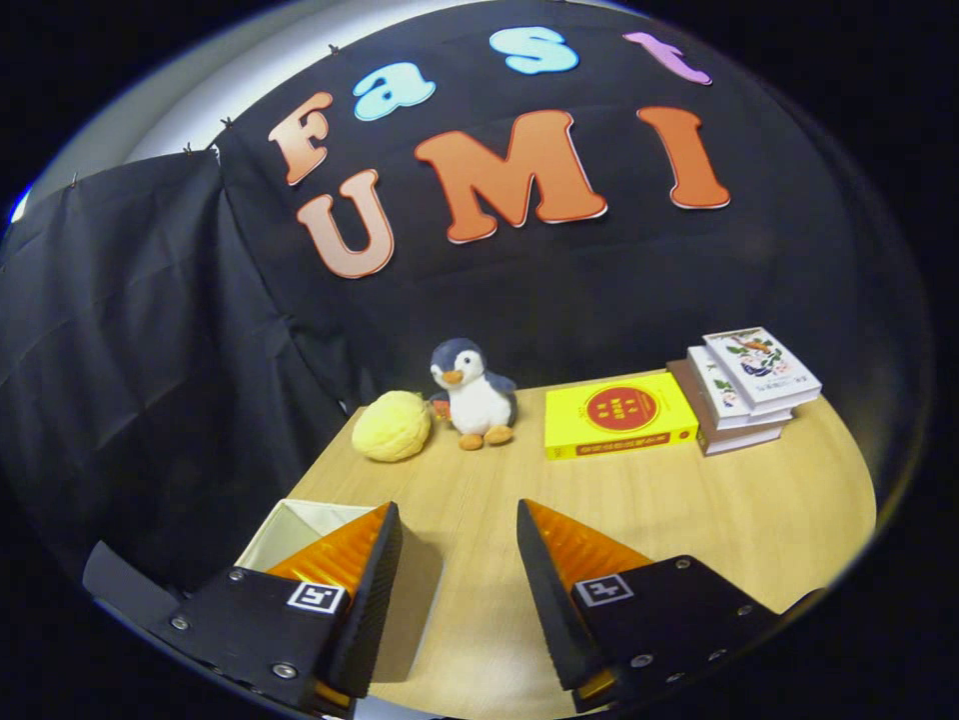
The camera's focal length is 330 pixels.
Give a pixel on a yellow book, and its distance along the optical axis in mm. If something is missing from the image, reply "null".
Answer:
(618, 415), 514 millimetres
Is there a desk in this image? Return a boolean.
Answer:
true
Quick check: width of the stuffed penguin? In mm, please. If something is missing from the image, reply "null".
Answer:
127 millimetres
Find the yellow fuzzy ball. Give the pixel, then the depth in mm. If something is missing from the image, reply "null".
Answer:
(392, 426), 612 millimetres
